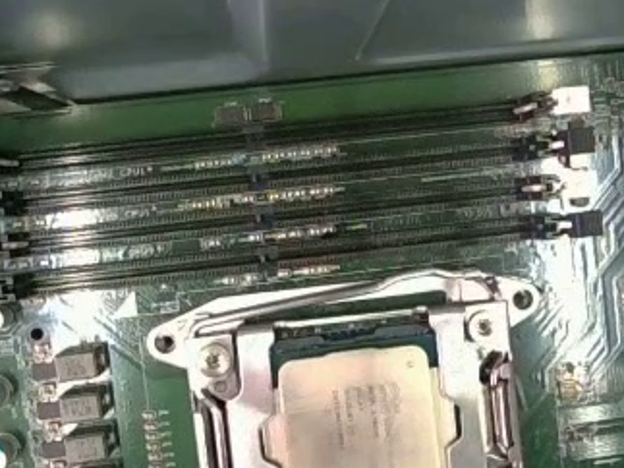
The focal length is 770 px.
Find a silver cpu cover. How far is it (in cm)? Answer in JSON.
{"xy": [410, 399], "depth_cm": 19.4}
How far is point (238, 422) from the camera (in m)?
0.193
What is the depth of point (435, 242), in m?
0.200
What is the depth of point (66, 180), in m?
0.192
